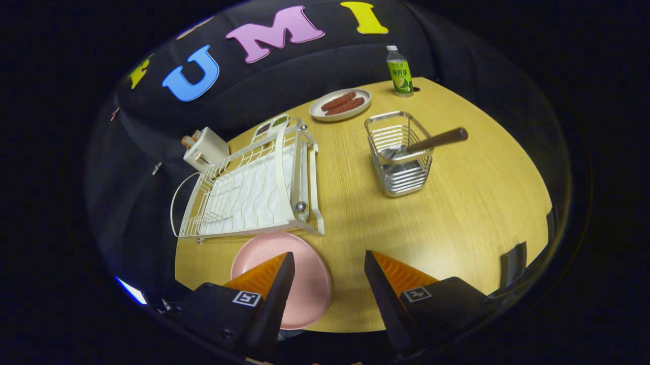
How far does point (281, 150) lie from the point of view of this shot?
Answer:
199 mm
the depth at point (257, 272)?
Answer:
102 mm
Depth of point (349, 161) from the viewer?
Answer:
319 mm
Give an estimate of the distance between point (257, 272) and point (256, 177).
Answer:
332 mm
Work out which of point (401, 92) and point (212, 182) is closer to the camera.
Answer:
point (401, 92)
what is distance between point (195, 250) and point (281, 150)
Answer:
465 mm
what is distance between point (349, 161) and point (212, 182)
Answer:
493 mm
